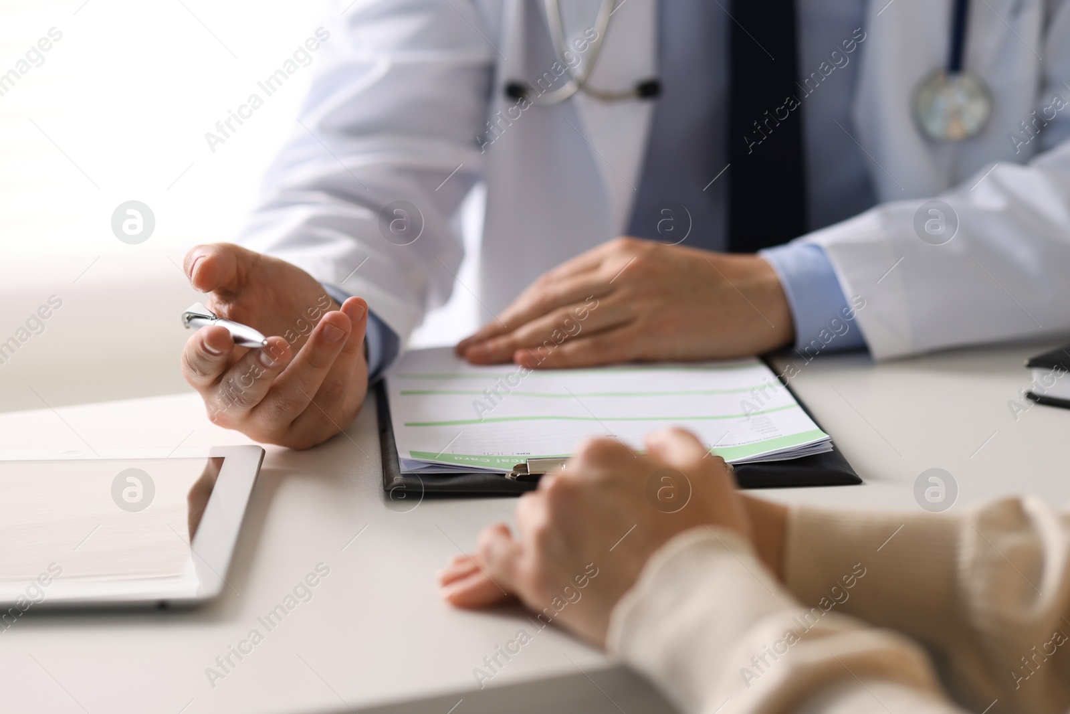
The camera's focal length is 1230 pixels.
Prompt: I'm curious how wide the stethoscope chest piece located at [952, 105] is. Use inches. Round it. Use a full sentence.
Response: To grasp the stethoscope chest piece located at [952, 105], the gripper must open about 2 in.

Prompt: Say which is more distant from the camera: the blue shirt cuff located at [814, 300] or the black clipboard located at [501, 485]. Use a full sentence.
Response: Checking the blue shirt cuff located at [814, 300] against the black clipboard located at [501, 485], the farther from the camera turns out to be the blue shirt cuff.

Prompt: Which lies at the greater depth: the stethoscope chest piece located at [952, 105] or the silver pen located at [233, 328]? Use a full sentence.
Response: Of the stethoscope chest piece located at [952, 105] and the silver pen located at [233, 328], the one farther from the camera is the stethoscope chest piece.

